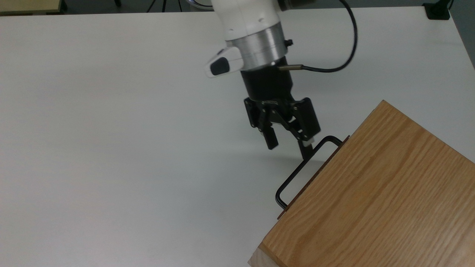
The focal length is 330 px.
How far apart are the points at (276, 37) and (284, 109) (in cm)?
11.0
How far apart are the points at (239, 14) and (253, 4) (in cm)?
2.3
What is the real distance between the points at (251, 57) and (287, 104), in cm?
9.2
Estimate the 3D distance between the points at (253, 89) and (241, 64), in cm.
4.4
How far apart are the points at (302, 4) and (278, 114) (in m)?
0.187
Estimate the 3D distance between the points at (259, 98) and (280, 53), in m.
0.074
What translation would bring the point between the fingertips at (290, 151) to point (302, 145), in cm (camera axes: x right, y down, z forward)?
1.2, -1.3, -5.3
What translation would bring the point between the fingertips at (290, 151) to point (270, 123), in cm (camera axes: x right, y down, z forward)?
-3.3, -5.0, 1.9
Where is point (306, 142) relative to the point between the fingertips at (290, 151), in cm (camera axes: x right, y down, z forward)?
1.7, -1.9, -5.9
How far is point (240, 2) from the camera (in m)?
0.445
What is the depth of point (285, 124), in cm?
52.2
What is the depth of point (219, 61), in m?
0.495
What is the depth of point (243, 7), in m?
0.449
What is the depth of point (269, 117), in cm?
55.8
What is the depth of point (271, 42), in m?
0.470
